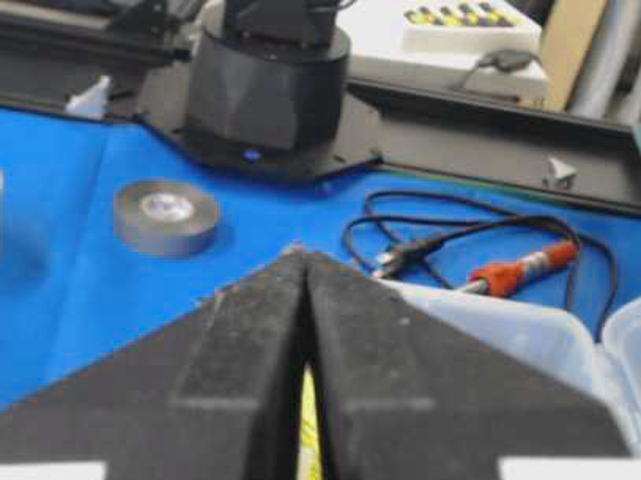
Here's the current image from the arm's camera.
1. Camera distance of the spot at (350, 110) in millimeters? No need to be exact. Format: JSON
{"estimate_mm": 883}
2. Quick one: depth of the spot at (271, 148) in millimeters? No need to be exact. Format: JSON
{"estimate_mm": 788}
3. Checking: how far is the spot at (484, 381) from my camera right now in millimeters? No need to be exact. Format: JSON
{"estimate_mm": 101}
4. I need to know which of the spot at (101, 326) and the spot at (185, 369) is farther from the camera. Format: JSON
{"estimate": "spot at (101, 326)"}
5. Work out how far the spot at (462, 46) is from the camera's viewpoint. [millimeters] No need to be exact. Format: JSON
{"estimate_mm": 1275}
